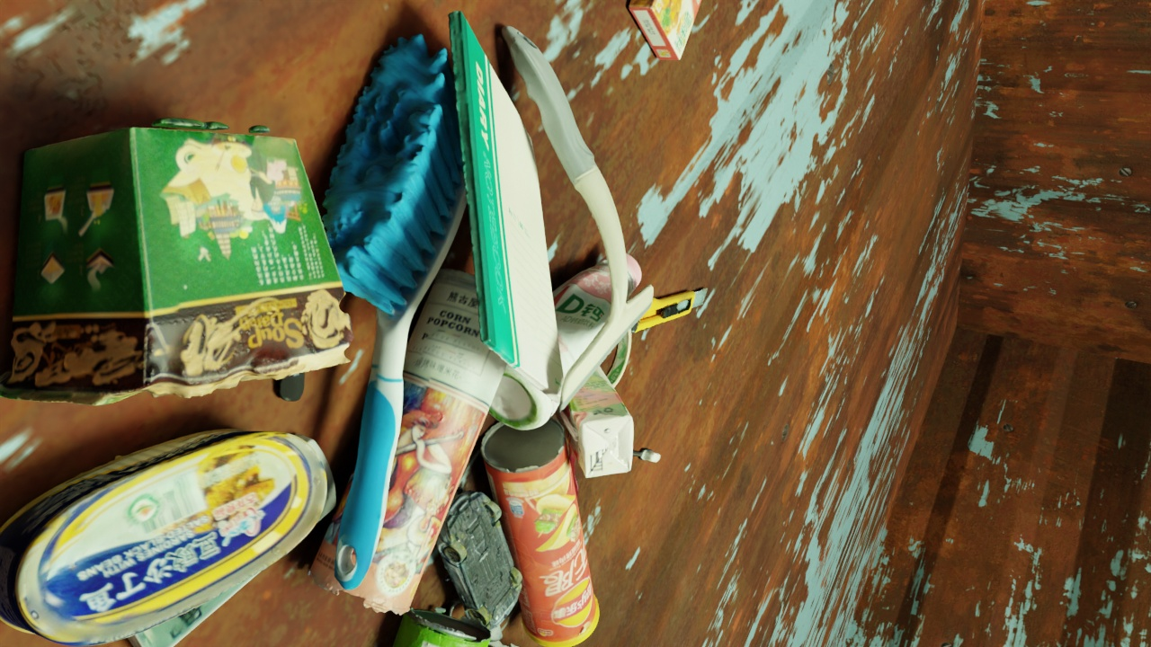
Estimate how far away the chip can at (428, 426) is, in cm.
54.5
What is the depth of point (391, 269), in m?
0.454
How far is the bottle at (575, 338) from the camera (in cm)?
68.1
